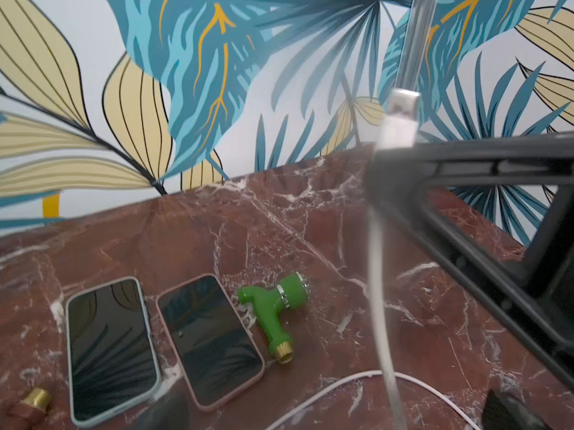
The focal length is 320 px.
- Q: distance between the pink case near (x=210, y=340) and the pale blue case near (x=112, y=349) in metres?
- Approximately 0.096 metres.
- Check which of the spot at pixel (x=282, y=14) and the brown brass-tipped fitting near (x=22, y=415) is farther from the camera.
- The spot at pixel (x=282, y=14).
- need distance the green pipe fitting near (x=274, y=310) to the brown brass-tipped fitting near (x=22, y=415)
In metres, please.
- Approximately 0.232 metres.
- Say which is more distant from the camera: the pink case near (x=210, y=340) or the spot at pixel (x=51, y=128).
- The spot at pixel (x=51, y=128).
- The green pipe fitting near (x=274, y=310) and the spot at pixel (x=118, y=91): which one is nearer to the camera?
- The green pipe fitting near (x=274, y=310).
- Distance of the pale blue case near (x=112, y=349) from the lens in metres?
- Approximately 0.360 metres.
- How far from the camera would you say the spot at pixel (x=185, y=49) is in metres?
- Approximately 0.495 metres.
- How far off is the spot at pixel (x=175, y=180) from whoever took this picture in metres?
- Approximately 0.593 metres.
